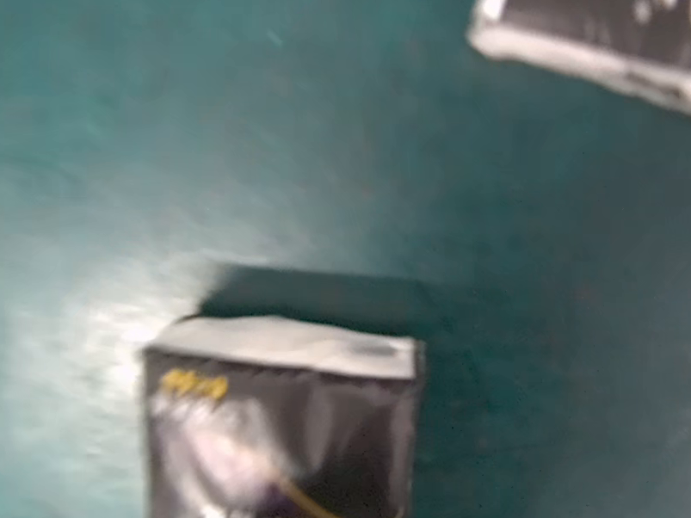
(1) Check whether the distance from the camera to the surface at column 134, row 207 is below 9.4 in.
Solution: Yes.
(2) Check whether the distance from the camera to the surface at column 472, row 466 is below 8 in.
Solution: Yes.
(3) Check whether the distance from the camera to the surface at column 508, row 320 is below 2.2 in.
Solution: No.
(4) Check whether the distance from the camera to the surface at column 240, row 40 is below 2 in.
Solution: No.
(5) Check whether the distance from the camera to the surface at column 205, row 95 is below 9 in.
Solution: Yes.
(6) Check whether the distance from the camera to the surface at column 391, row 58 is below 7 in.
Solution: Yes.
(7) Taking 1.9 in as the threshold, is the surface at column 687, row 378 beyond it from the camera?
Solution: Yes.
